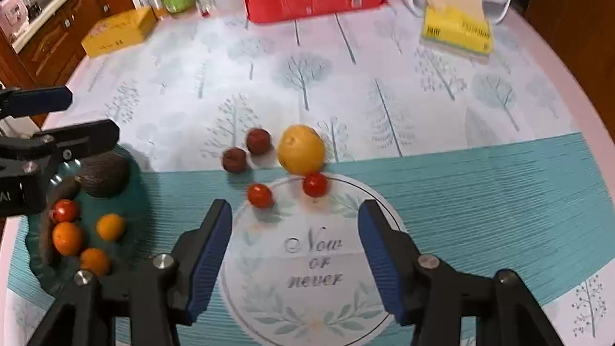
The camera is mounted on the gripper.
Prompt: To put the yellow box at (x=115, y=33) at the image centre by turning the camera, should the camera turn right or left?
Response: Left.

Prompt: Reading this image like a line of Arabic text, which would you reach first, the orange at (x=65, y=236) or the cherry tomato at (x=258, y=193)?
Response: The cherry tomato.

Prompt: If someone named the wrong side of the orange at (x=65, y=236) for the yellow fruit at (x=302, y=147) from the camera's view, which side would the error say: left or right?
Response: Left.

